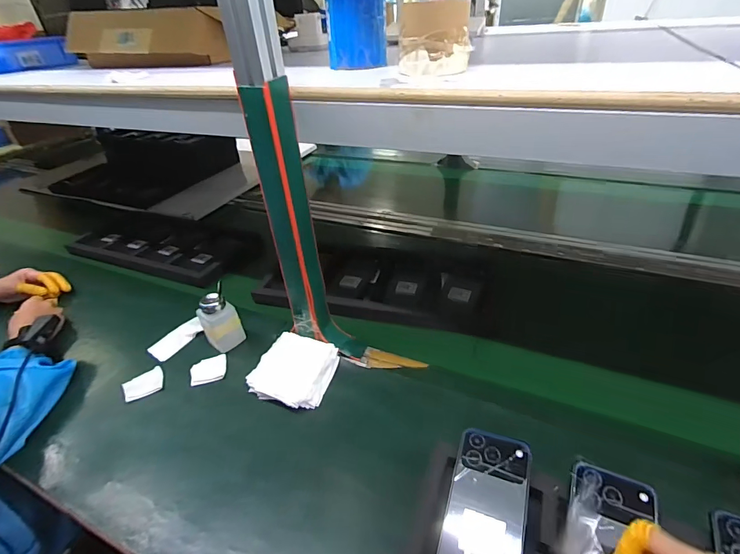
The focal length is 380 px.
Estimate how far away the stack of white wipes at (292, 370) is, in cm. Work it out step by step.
Opposite edges: (259, 361), (331, 381)
Actual span ≈ 12.0 cm
Span in pixels = √((331 - 259)² + (381 - 361)²) = 75 px
Depth = focal length · actual span / span in pixels = 380 · 12.0 / 75 = 60.8 cm
